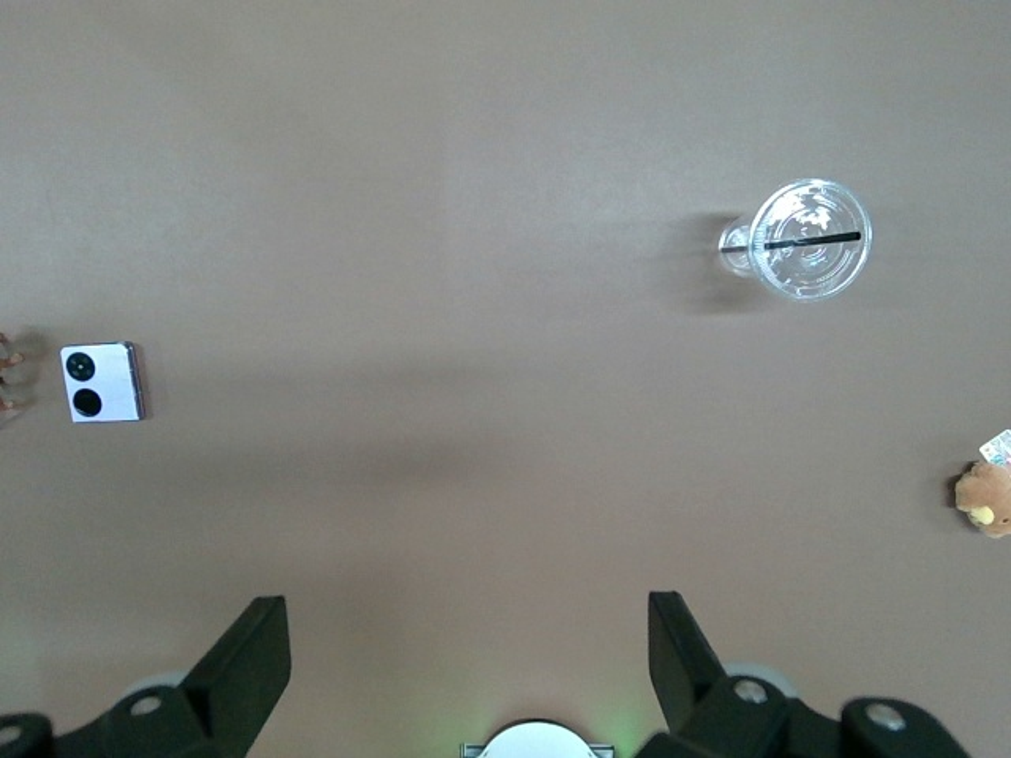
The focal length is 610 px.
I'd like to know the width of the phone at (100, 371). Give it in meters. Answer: Somewhere near 0.082 m.
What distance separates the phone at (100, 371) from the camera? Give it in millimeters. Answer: Approximately 654 mm.
